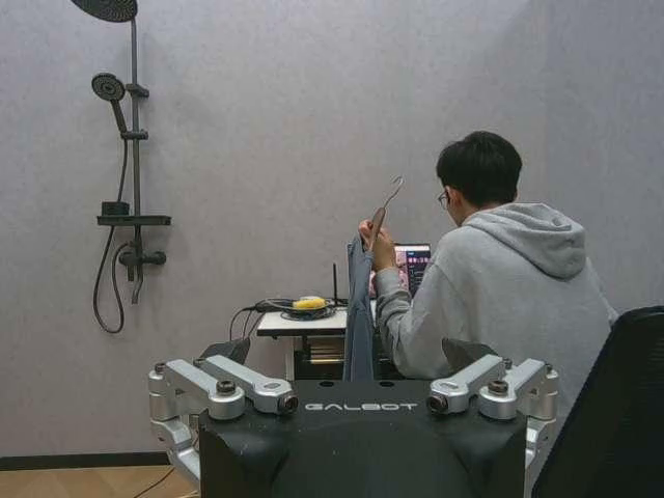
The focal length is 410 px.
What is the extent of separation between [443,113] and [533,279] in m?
1.22

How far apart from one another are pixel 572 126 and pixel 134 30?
184.8 centimetres

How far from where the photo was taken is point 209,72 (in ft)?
5.81

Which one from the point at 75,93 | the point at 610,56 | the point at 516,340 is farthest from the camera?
the point at 75,93

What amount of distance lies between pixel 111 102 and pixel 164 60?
0.32m

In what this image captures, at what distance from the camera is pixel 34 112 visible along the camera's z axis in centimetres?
174.3

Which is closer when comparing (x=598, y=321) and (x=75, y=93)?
(x=598, y=321)

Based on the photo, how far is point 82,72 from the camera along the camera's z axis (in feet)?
5.73

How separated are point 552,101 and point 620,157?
0.51m

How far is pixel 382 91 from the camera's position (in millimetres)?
1805

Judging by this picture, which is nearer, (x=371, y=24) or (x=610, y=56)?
(x=610, y=56)

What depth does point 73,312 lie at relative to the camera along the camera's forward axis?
1786mm

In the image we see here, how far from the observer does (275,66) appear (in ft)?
5.84

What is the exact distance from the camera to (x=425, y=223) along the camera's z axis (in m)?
1.84

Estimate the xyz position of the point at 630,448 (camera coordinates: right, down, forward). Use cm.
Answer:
(42.8, 28.0, 57.6)

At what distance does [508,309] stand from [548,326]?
0.08m

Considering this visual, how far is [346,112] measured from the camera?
5.915 feet

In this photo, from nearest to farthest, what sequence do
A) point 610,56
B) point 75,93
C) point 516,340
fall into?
point 516,340, point 610,56, point 75,93

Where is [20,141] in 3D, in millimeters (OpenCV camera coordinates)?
(-1344, -481, 1746)

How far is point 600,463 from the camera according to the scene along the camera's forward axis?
22.35 inches

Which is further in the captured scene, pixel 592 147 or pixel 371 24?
pixel 371 24

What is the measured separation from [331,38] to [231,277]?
114.6 centimetres

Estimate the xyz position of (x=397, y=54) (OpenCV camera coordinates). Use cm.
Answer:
(30.4, -88.1, 180.0)
